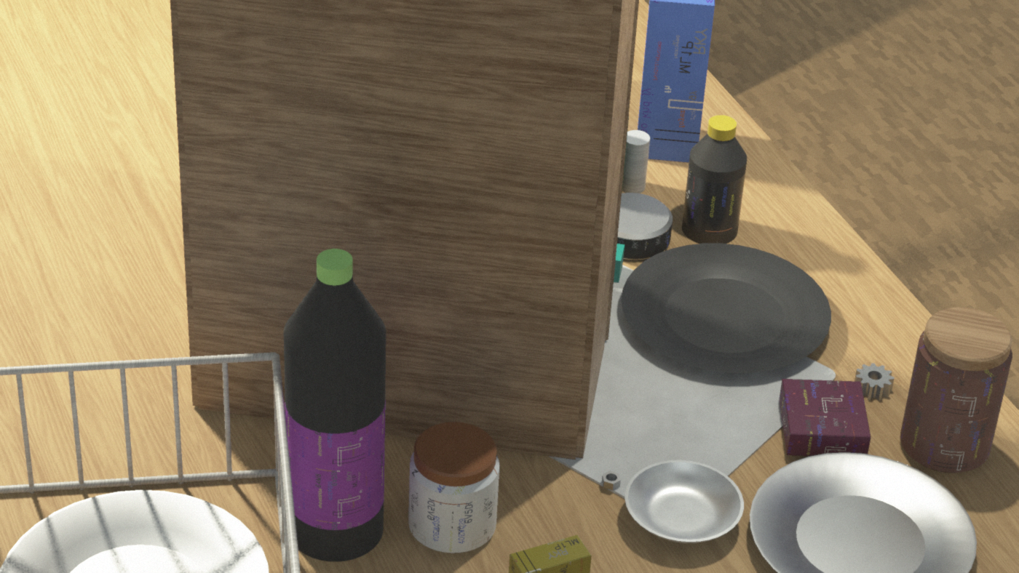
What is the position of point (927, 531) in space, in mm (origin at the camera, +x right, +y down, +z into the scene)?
(390, 228, 2103)

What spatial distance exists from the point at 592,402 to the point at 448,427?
0.703ft

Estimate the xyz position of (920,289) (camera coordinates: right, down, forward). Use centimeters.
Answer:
(68.7, 0.4, 377.2)

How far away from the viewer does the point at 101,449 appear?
2.15 m

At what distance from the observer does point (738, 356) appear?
2.29m

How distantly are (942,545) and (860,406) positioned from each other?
180 millimetres

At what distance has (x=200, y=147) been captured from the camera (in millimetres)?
2010

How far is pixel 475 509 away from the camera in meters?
2.03

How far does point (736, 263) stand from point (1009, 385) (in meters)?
1.31

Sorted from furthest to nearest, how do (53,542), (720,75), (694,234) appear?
(720,75) > (694,234) > (53,542)

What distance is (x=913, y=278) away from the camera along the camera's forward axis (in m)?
3.80

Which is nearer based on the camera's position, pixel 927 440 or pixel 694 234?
pixel 927 440

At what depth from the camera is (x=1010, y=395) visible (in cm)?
356.3

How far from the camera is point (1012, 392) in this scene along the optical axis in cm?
356.9

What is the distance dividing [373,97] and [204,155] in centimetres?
17.4

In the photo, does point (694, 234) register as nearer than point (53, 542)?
No

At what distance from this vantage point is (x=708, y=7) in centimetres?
245.3
